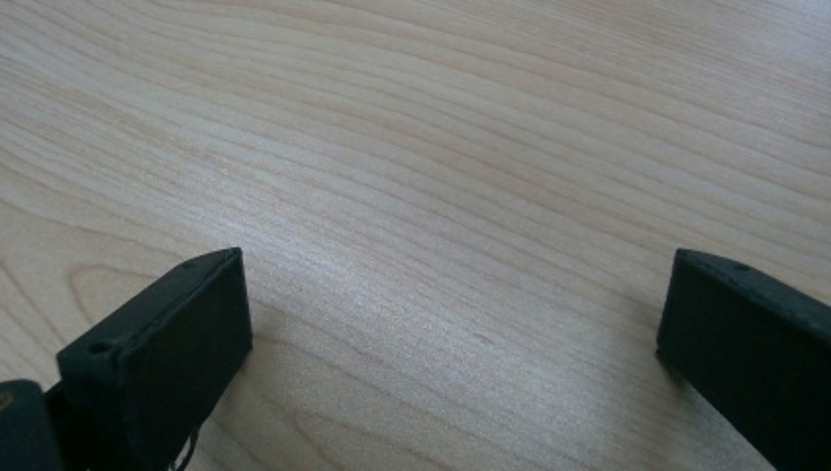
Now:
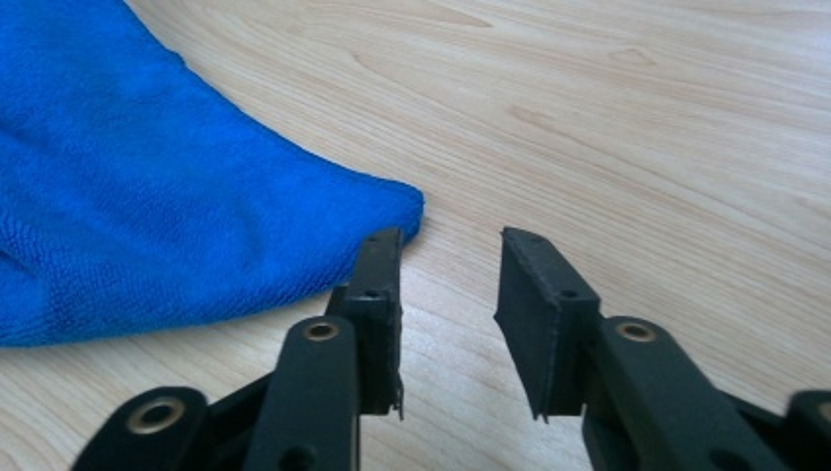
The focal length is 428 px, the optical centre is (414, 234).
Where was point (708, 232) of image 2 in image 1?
out of view
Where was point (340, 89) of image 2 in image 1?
out of view
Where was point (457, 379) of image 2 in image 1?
[449, 73]
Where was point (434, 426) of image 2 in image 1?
[426, 109]
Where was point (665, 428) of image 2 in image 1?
on the gripper
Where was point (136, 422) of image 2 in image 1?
on the gripper
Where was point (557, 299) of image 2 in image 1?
on the gripper
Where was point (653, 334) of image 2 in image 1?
on the gripper
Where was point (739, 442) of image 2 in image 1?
on the gripper
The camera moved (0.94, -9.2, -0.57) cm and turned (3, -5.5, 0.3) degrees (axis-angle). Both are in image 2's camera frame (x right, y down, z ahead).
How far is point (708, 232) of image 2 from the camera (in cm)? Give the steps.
Same point in image 1: out of view, so can't triangulate
Estimated depth ≈ 15.8 cm
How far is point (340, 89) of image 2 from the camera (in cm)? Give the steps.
Same point in image 1: out of view, so can't triangulate
Estimated depth ≈ 21.6 cm
